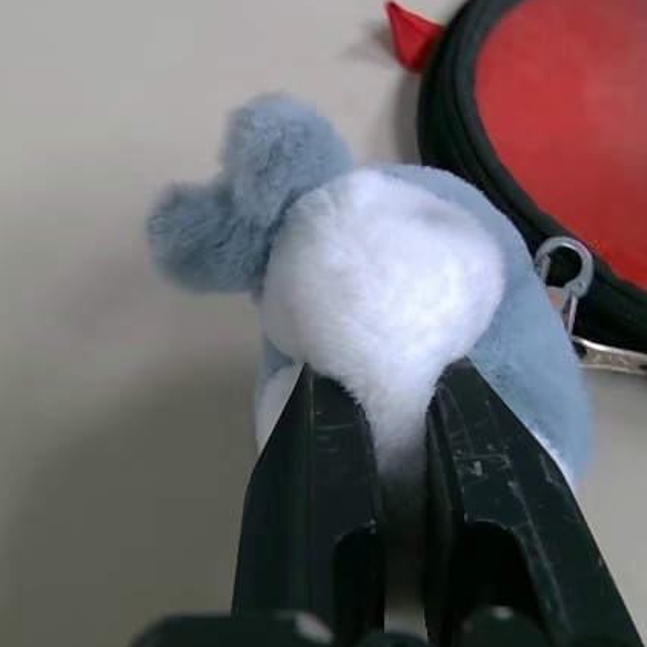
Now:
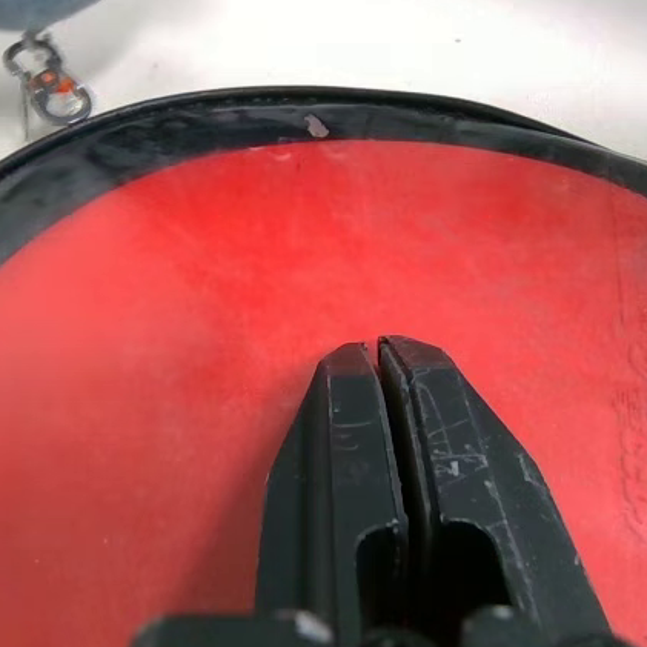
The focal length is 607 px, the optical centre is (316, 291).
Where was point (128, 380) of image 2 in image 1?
[604, 113]
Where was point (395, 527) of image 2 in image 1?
on the gripper
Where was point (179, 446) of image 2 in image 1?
[641, 152]
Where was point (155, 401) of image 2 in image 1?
[623, 127]
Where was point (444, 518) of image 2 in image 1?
on the gripper
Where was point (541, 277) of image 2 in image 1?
out of view
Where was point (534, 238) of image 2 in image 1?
out of view
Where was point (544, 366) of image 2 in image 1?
out of view
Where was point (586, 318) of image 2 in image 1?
out of view
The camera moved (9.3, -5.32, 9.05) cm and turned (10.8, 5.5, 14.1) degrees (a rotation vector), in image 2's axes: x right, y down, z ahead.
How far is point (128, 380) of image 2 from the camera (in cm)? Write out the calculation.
In image 1: (604, 113)
Lens distortion: small
With the camera's turn undone = (604, 113) rotated by (-10.8, -5.5, -14.1) degrees = (491, 183)
Shift in x = 491 - 128 = 363 px
Pixels from centre = 491 - 316 = 175 px
Depth = (focal length · move right - pixels from centre · move ahead) / shift = (607 · 9.3 - 175 · 9.05) / 363 = (5645.1 - 1583.75) / 363 = 4061.35 / 363 = 11.2 cm
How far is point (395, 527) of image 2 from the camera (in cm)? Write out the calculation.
In image 1: it moves with the camera, so can't triangulate
Depth by eye ≈ 6.0 cm
